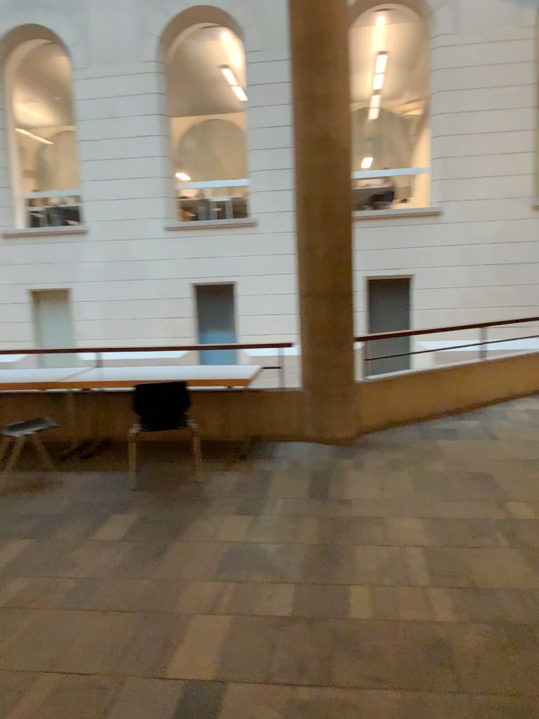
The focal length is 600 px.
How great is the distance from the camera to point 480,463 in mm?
4656

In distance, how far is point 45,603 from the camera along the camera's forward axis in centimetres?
291

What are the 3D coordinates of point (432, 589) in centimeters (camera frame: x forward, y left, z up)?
(289, -78, -113)

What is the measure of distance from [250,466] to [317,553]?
1.67 meters

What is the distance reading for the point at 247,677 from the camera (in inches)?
91.8

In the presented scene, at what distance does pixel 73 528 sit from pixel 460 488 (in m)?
2.62

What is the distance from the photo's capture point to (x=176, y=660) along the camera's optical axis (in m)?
2.45

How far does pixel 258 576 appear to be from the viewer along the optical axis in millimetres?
3105

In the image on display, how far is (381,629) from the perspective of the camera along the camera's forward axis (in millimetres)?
2586

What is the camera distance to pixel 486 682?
2.23 meters

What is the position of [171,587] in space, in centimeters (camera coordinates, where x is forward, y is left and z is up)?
(302, 50, -116)

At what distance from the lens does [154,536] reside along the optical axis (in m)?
3.64

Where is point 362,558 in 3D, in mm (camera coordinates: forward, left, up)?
(3238, -497, -1094)

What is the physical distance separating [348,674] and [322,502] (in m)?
1.78

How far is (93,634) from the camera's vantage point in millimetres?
2643
